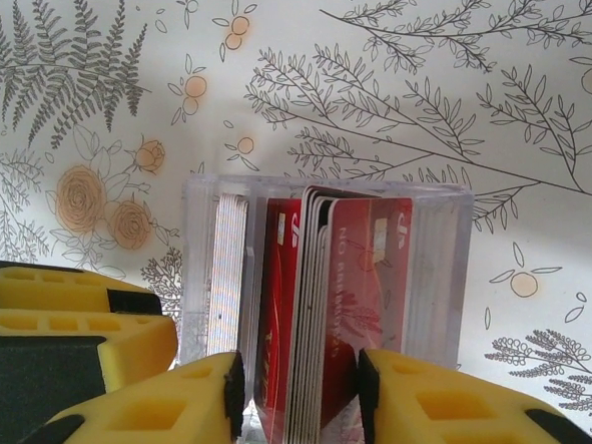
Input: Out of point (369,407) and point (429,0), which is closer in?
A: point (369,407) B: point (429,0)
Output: A
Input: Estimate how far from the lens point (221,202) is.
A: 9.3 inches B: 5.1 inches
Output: B
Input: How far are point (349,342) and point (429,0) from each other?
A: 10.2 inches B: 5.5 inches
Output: B
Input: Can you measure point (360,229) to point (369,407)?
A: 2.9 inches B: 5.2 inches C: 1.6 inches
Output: C
